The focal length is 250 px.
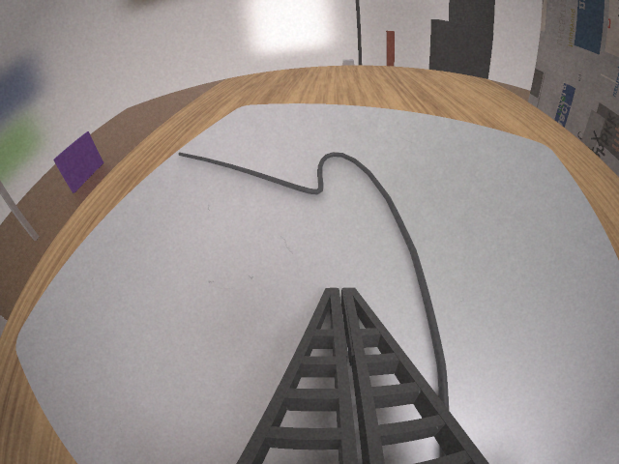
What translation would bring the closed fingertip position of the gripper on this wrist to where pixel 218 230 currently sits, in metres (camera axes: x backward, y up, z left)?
(-0.034, 0.023, 0.057)

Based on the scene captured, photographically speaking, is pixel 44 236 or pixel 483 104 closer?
pixel 483 104

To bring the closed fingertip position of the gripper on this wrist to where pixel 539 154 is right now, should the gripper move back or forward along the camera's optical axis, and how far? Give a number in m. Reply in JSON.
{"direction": "forward", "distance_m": 0.070}

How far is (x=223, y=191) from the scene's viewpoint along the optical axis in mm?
147

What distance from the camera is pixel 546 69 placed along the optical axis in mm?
309

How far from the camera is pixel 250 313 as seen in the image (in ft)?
0.29

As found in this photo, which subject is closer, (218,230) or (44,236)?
(218,230)

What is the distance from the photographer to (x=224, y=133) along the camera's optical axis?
0.710ft

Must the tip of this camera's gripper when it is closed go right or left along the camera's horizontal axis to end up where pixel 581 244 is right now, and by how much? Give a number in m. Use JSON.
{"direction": "right", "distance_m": 0.151}

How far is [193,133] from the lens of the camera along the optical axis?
23.2cm

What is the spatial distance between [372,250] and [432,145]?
0.382 ft

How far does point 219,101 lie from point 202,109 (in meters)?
0.03

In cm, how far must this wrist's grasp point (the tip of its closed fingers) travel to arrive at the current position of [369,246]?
2.8

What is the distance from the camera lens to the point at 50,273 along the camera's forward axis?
0.369 ft

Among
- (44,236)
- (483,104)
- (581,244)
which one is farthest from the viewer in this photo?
(44,236)

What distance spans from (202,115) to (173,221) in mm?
209

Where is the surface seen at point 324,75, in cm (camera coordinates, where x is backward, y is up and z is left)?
(-36.5, 25.7, -2.5)

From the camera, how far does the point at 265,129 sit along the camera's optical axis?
0.21 metres

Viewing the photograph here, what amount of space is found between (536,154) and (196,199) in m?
0.28

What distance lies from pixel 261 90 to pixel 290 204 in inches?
11.07

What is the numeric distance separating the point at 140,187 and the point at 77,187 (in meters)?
2.46

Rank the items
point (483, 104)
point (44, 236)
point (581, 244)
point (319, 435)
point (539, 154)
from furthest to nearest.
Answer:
point (44, 236)
point (483, 104)
point (539, 154)
point (581, 244)
point (319, 435)

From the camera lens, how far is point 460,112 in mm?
223

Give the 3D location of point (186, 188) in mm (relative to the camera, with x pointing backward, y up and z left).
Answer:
(-156, 29, 83)

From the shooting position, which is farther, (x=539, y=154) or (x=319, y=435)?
(x=539, y=154)

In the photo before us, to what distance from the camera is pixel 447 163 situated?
150 mm

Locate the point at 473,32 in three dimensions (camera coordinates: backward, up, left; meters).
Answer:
(-1.027, 1.274, -1.046)
